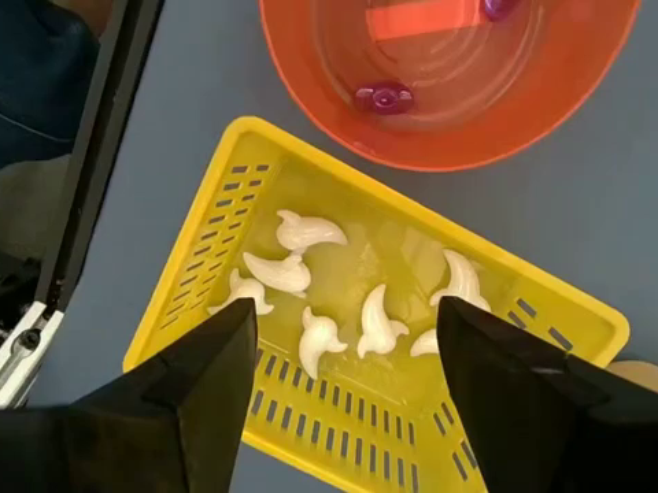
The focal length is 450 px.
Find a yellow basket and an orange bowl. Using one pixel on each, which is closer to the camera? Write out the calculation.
Yellow basket: at (359, 425), depth ≈ 20.5 cm
Orange bowl: at (499, 76), depth ≈ 18.1 cm
Comparison: 18.1 < 20.5
Answer: orange bowl
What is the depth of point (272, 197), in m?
0.201
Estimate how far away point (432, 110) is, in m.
0.187
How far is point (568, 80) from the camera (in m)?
0.149
